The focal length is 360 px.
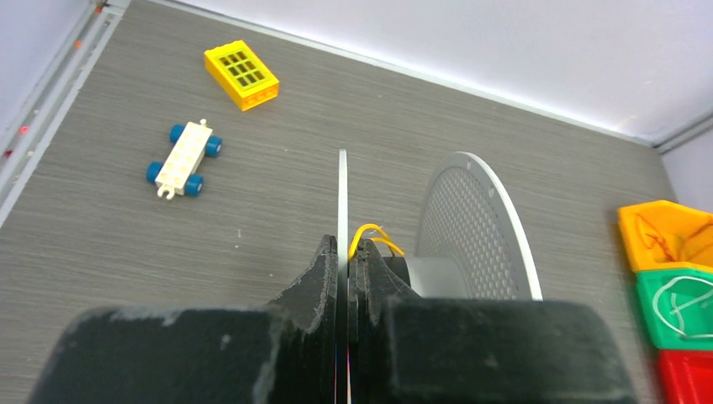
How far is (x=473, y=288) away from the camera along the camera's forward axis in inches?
6.40

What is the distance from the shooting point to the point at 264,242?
1.523 feet

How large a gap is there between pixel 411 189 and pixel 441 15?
30.4 centimetres

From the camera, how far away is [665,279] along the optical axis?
57.0 cm

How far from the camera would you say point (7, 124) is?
0.463 m

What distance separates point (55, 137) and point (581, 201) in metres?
0.828

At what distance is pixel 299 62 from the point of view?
2.024 ft

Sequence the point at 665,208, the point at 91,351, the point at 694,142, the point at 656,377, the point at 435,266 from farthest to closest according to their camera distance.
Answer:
1. the point at 694,142
2. the point at 665,208
3. the point at 656,377
4. the point at 435,266
5. the point at 91,351

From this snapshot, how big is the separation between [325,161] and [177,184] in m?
0.206

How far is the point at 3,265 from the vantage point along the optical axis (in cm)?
37.3

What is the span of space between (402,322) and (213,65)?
0.579 meters

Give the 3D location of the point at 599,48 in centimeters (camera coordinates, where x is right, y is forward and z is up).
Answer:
(43.7, 64.5, 27.7)

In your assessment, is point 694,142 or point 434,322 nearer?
point 434,322

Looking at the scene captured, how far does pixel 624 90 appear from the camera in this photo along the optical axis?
0.723m

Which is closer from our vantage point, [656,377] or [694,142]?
[656,377]

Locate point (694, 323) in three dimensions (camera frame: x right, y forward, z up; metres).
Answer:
(0.581, 0.618, -0.207)

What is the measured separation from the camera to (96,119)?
0.470 meters
